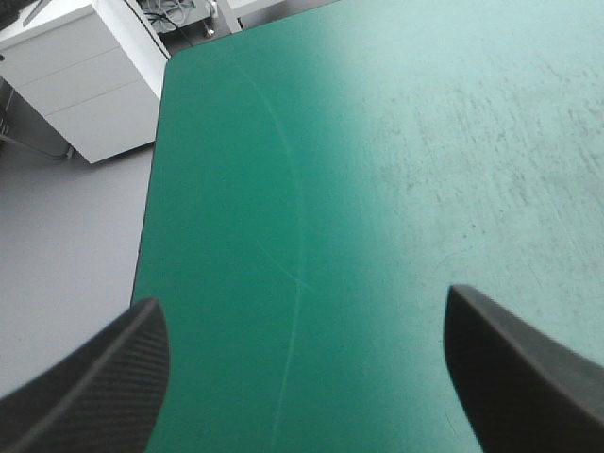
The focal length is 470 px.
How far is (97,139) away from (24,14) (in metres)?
0.503

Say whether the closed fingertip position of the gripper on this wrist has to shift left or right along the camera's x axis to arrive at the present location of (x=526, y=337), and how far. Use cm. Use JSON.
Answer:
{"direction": "right", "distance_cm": 4.1}

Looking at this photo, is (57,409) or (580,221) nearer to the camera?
(57,409)

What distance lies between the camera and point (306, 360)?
42.5 centimetres

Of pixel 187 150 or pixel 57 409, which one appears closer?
pixel 57 409

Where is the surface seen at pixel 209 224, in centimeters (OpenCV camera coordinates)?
(-10.4, 2.4, 54.5)

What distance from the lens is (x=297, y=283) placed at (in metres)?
0.470

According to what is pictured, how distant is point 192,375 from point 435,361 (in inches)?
8.85

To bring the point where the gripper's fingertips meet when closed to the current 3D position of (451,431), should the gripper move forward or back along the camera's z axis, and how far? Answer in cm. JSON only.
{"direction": "forward", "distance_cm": 24.3}

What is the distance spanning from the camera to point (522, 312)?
39.6cm

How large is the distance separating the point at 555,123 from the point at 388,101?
0.597 feet

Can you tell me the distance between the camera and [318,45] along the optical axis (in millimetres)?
668

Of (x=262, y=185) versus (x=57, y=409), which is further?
(x=262, y=185)

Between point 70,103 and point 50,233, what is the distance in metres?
0.542

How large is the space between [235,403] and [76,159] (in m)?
1.969

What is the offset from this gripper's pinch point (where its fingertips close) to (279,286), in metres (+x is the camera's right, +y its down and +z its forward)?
(-0.020, 0.053, 0.354)

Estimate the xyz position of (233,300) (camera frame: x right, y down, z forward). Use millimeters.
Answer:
(-67, 100, 481)

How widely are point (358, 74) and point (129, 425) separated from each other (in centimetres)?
57.1

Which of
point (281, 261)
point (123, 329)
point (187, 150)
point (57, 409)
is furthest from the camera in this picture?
point (187, 150)

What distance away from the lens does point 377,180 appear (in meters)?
0.512

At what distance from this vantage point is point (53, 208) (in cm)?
198.1

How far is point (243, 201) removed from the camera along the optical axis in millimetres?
550

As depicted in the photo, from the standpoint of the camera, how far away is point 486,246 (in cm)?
43.6

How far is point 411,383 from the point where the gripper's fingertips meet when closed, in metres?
0.309

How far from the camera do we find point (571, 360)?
0.081 m

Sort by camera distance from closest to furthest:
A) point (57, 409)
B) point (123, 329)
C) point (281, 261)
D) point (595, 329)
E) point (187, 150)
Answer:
1. point (57, 409)
2. point (123, 329)
3. point (595, 329)
4. point (281, 261)
5. point (187, 150)

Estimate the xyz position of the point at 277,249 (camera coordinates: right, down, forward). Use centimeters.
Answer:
(-2.2, 5.0, 49.9)
